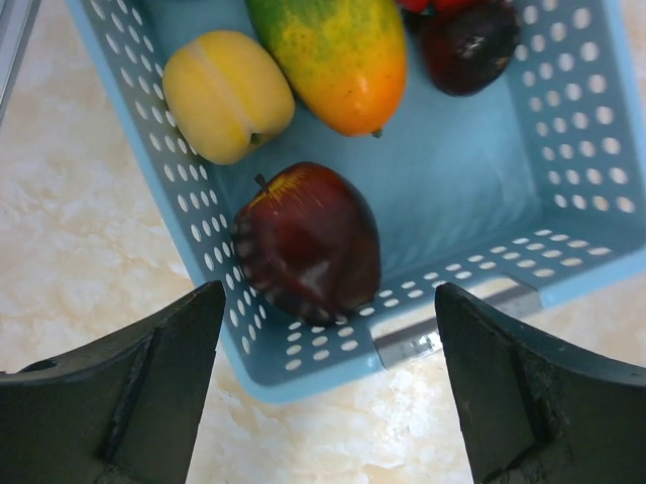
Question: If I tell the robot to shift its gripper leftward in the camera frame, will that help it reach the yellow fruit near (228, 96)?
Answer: Yes

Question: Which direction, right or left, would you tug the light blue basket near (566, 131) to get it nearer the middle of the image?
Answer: Left

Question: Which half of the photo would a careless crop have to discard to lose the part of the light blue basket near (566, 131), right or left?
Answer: Right

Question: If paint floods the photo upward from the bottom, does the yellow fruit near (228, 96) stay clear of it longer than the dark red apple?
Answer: Yes

